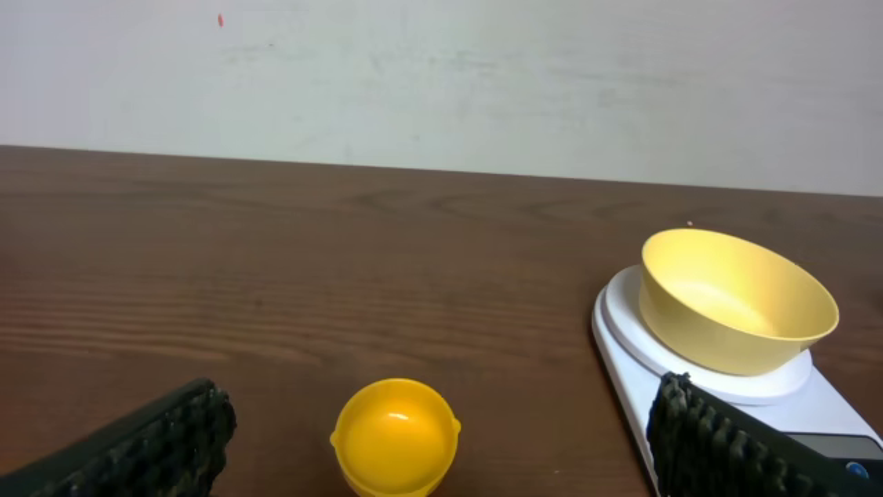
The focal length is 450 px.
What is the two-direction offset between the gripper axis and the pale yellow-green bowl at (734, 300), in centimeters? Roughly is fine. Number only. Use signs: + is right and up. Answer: (22, -11)
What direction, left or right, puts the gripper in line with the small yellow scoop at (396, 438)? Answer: left
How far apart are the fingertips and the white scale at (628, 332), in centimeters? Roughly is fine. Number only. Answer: 26
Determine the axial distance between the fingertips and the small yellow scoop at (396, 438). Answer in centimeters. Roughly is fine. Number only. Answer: 12
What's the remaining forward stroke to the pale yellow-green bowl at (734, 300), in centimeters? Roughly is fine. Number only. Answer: 22
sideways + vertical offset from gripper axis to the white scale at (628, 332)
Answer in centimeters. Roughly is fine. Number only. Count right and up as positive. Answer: (13, -12)
